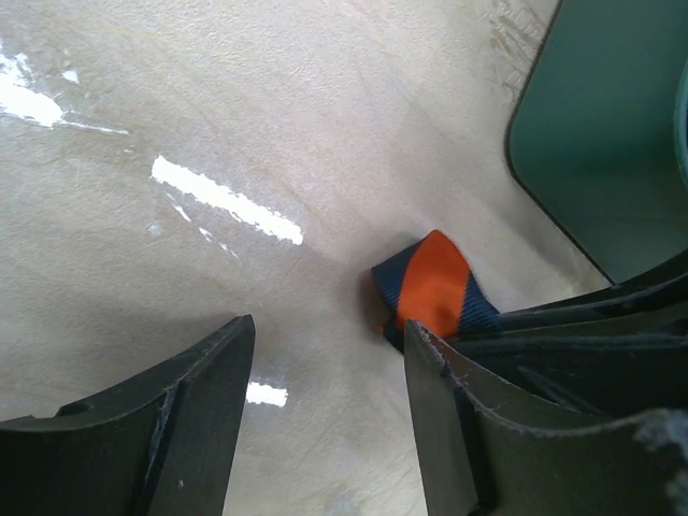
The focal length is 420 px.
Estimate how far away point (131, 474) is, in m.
0.07
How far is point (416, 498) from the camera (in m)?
0.21
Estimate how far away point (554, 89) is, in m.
0.21
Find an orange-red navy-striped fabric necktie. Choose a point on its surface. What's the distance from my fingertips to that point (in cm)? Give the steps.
Where the fingertips would meet: pixel (327, 330), depth: about 14.8 cm
Orange-red navy-striped fabric necktie: pixel (426, 284), depth: about 16.1 cm
Forward = object depth - fingertip depth = 16.1 - 14.8 = 1.3 cm
Right of the fingertips: about 3.7 cm
Down from the fingertips: about -1.6 cm
Total distance = sqrt(forward^2 + right^2 + down^2) = sqrt(1.3^2 + 3.7^2 + (-1.6)^2) = 4.2 cm
